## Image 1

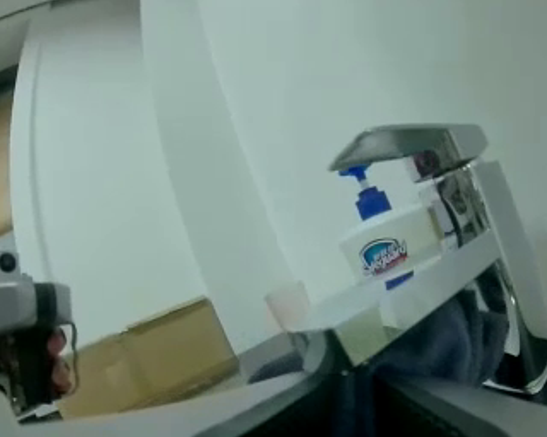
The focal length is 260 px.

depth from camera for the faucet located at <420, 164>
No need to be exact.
13cm.
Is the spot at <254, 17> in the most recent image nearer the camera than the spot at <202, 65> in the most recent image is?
Yep.
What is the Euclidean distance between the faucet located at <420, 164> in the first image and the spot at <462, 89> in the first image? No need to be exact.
10cm.
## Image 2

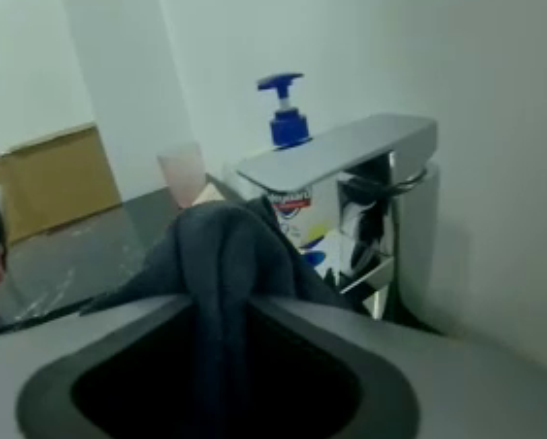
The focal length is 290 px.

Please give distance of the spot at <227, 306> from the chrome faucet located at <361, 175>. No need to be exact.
9cm.
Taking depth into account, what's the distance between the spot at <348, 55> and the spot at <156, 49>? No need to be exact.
48cm.
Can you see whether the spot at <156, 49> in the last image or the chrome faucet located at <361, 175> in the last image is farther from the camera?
The spot at <156, 49> in the last image.
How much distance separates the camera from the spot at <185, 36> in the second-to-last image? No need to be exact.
80cm.
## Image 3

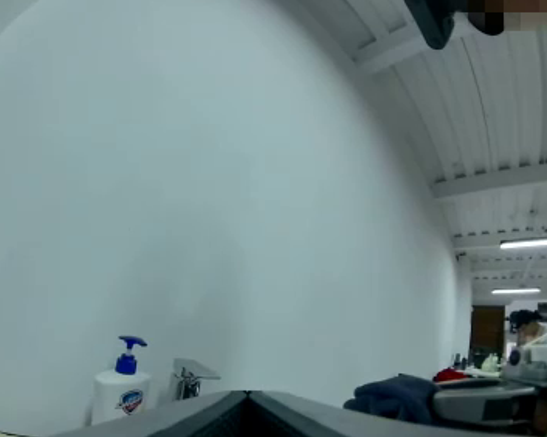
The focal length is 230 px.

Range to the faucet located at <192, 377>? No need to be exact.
28cm.
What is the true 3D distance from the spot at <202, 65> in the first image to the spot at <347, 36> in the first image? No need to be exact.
65cm.
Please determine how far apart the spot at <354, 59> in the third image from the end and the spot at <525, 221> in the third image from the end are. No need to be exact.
25cm.
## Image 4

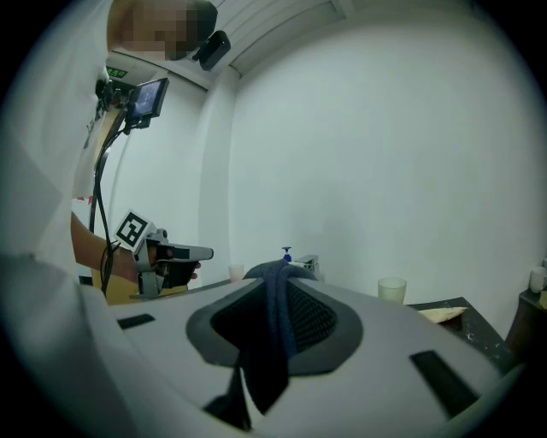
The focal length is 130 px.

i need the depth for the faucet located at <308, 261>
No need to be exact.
38cm.
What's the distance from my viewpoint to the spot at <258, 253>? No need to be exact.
63cm.
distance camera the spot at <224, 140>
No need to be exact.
84cm.
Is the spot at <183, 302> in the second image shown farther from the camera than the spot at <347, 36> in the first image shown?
Nope.
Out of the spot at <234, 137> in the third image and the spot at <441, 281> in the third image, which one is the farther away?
The spot at <441, 281> in the third image.
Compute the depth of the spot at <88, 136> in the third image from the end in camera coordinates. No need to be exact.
76cm.
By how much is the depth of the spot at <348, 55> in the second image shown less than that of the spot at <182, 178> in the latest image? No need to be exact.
66cm.
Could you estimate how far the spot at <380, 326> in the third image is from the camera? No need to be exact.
96cm.
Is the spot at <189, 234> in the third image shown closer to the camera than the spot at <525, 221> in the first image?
Nope.
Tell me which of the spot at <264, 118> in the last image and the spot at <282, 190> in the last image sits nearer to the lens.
The spot at <282, 190> in the last image.
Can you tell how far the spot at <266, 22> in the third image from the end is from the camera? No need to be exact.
27cm.
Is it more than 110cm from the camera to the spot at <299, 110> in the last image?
Nope.
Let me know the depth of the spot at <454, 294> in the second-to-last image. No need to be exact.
276cm.
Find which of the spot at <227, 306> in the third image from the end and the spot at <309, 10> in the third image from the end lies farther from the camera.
The spot at <309, 10> in the third image from the end.
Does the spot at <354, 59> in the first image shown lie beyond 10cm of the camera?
Yep.
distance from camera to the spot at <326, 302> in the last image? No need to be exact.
6cm.
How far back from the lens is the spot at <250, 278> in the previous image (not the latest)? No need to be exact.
52cm.
